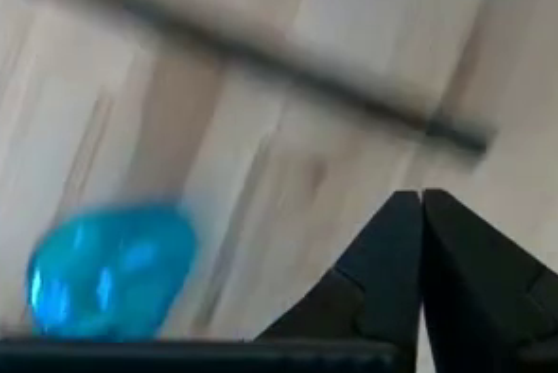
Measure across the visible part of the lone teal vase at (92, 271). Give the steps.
Physical size ≈ 7.9 cm
Edge pixels: (27, 271), (190, 271)
Size in the image = 190 − 27 = 163 px
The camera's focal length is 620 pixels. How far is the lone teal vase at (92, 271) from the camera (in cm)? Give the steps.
Depth = focal length × physical size / size in the image = 620 × 7.9 / 163 = 30.0 cm
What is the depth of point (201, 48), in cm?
36.5
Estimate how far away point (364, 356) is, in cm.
3.4
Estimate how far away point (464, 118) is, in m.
0.369
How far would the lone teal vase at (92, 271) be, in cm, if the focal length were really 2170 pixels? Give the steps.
Depth = focal length × physical size / size in the image = 2170 × 7.9 / 163 = 105.2 cm
